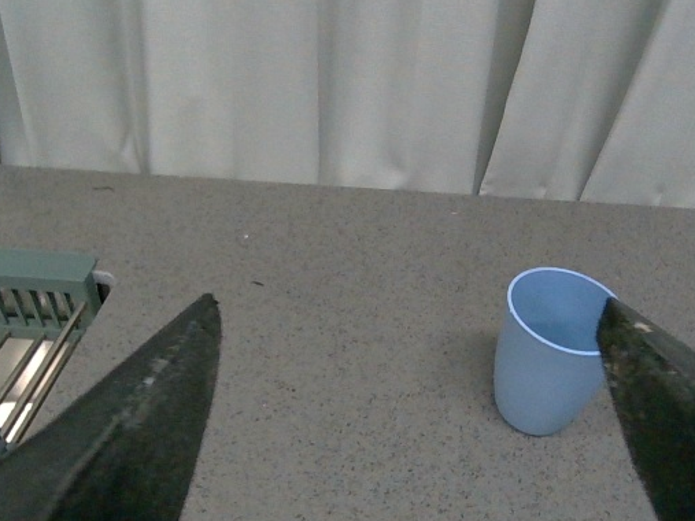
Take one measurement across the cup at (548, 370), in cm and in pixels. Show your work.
Physical span ≈ 11.8 cm
Edge pixels: (541, 434), (561, 268)
Apparent span = √((561 - 541)² + (434 - 268)²) = 167 px
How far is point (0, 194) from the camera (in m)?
0.618
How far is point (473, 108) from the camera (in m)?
0.610
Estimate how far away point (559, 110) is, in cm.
60.8
